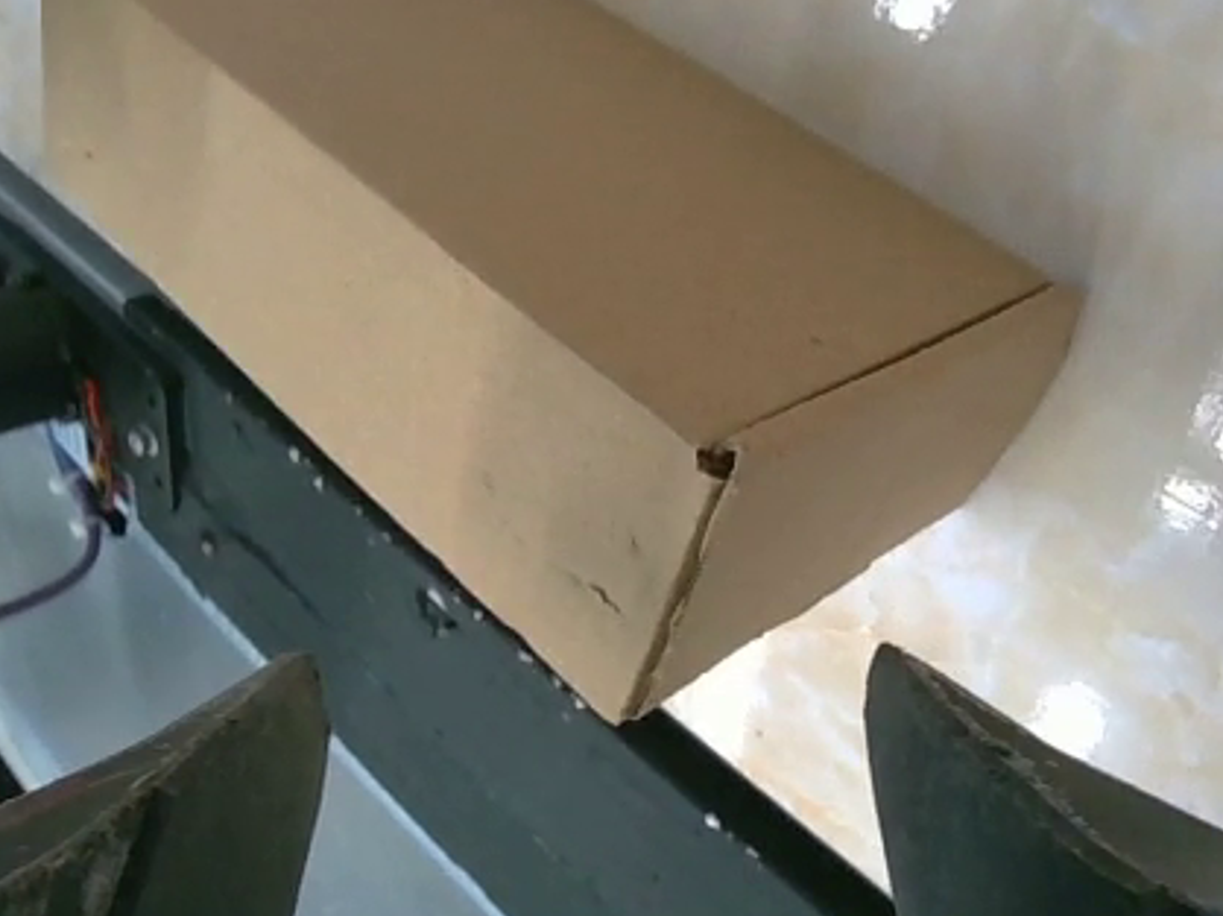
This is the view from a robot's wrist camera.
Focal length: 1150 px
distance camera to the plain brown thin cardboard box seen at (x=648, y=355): 15 centimeters
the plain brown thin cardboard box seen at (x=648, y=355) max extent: 19 centimeters
